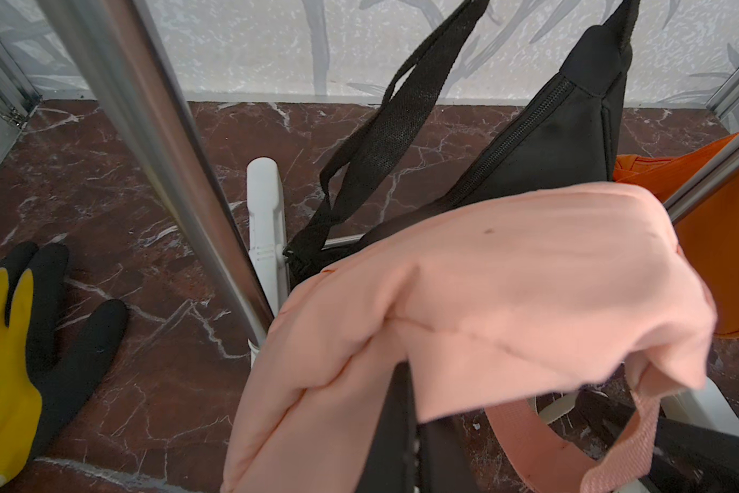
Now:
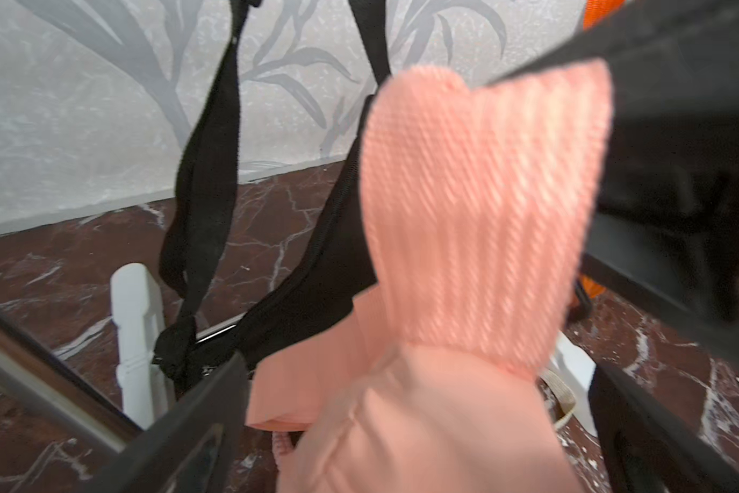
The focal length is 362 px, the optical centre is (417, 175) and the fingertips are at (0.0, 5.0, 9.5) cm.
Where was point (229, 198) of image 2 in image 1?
[421, 116]
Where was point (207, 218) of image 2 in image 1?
[390, 129]
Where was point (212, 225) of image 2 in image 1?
[392, 138]
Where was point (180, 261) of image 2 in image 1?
[342, 166]
